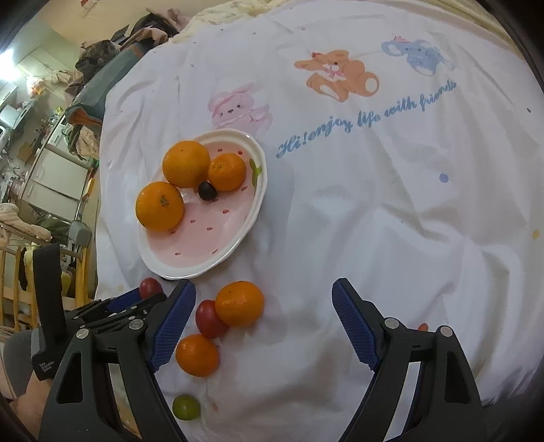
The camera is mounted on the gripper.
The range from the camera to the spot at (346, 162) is 185 mm.
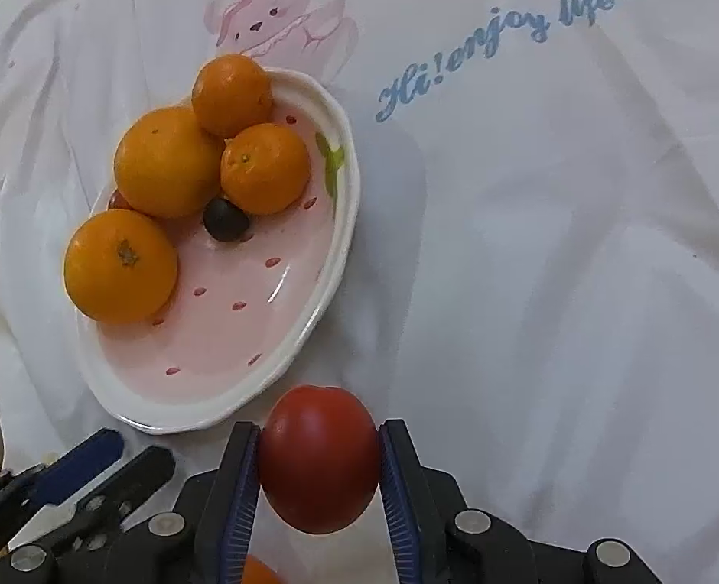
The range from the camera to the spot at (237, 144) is 211 mm.
